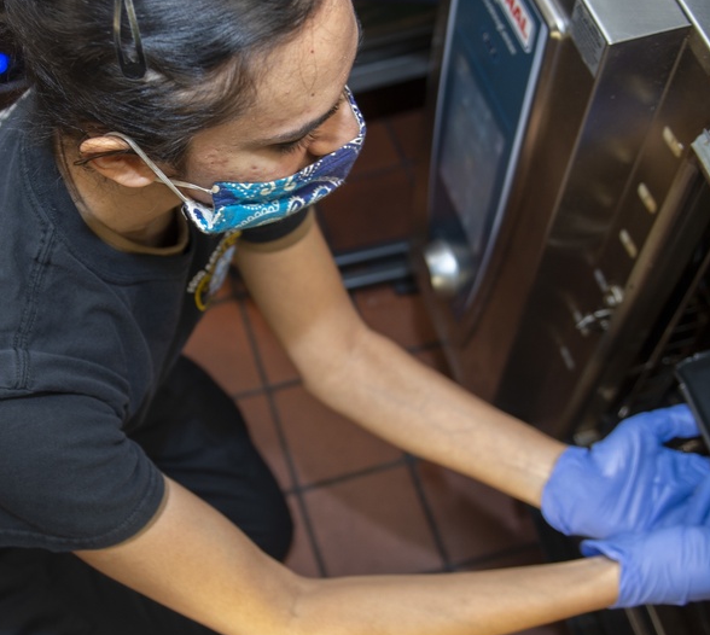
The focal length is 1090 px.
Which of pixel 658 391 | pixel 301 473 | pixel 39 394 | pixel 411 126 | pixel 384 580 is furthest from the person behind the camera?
pixel 411 126

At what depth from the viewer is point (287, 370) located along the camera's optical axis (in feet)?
6.98

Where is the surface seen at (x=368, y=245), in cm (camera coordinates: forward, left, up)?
(221, -3, 14)

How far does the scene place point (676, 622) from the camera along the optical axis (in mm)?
1381

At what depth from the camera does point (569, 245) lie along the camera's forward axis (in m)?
1.31

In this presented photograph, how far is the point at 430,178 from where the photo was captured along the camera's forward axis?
1776 millimetres

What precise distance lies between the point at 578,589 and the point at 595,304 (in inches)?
13.9

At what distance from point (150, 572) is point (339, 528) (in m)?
0.87

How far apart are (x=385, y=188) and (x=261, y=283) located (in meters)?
0.94

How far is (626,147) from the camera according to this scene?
1.15m

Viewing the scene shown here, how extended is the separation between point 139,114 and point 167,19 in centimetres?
8

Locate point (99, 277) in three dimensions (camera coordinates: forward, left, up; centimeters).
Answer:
(109, 25, 4)

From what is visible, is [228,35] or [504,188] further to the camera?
[504,188]

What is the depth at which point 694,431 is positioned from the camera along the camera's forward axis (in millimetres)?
1347

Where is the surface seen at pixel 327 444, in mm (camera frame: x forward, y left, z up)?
(2045, 50, -239)

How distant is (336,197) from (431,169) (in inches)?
23.2

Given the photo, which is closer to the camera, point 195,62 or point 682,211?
point 195,62

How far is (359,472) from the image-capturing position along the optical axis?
2.01 metres

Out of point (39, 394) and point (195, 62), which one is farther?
point (39, 394)

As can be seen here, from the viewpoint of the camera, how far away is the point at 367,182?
2.31 metres

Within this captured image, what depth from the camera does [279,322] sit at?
148cm

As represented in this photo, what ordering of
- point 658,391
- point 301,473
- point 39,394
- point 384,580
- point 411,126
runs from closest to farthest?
point 39,394 → point 384,580 → point 658,391 → point 301,473 → point 411,126

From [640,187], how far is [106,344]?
582mm
